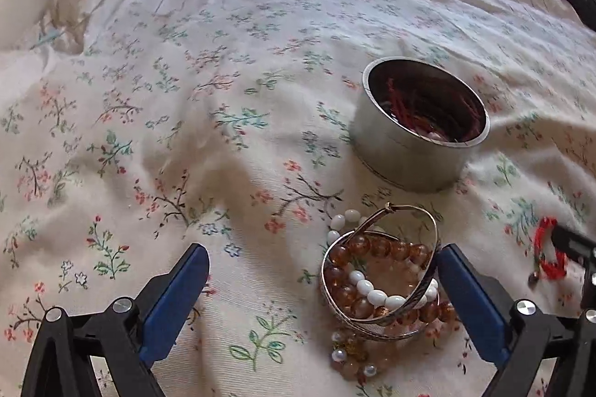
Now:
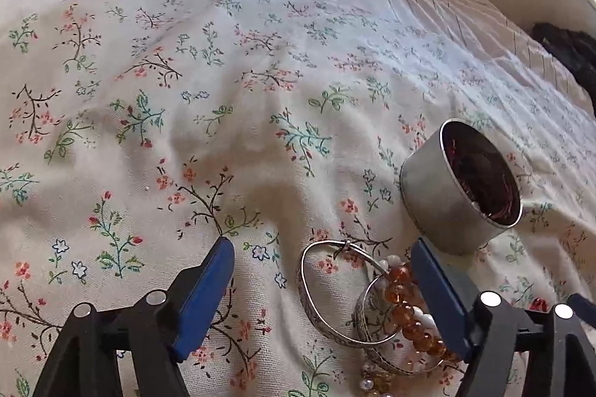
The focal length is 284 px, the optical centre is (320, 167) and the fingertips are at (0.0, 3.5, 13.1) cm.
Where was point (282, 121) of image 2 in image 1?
[217, 115]
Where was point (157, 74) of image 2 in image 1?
[119, 114]
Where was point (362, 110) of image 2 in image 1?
[301, 83]
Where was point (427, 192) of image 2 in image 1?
[373, 137]
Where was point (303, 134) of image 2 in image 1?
[239, 118]
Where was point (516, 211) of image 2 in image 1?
[484, 126]
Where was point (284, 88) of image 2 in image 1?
[221, 89]
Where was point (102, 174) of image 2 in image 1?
[92, 204]
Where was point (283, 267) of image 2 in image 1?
[236, 238]
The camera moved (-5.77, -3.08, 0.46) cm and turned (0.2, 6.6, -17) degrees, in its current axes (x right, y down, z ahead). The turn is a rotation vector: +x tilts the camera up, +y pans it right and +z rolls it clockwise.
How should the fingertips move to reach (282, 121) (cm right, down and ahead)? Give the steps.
Match in image 1: (217, 115)
Lens distortion: small
With the camera's turn undone = (217, 115) rotated by (-0.2, -6.6, 17) degrees = (200, 80)
Disparity in x = 200 - 282 = -82 px
Pixels from centre = 200 - 320 = -120 px
Depth = (focal length * move right - pixels from centre * move ahead) / disparity = (284 * (-5.77) - (-120) * 0.46) / (-82) = (-1638.68 - (-55.2)) / (-82) = -1583.48 / (-82) = 19.3 cm
Right of the camera = (x - centre x) * depth / focal length = (282 - 320) * 19.3 / 284 = -2.6 cm
Down from the camera = (y - centre y) * depth / focal length = (121 - 167) * 19.3 / 284 = -3.1 cm
Offset = (right, down, depth) - fingertips = (-2.6, -3.1, 19.3) - (0.0, 3.5, 13.1) = (-2.6, -6.6, 6.2) cm
Would the fingertips close on that exact spot? no
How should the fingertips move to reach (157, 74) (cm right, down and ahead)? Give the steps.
Match in image 1: (119, 114)
Lens distortion: too large to triangulate
Estimated depth: about 18.2 cm
Right of the camera: about -12.5 cm
Down from the camera: about -7.1 cm
Offset = (right, down, depth) - fingertips = (-12.5, -7.1, 18.2) - (0.0, 3.5, 13.1) = (-12.5, -10.6, 5.1) cm
Would the fingertips close on that exact spot? no
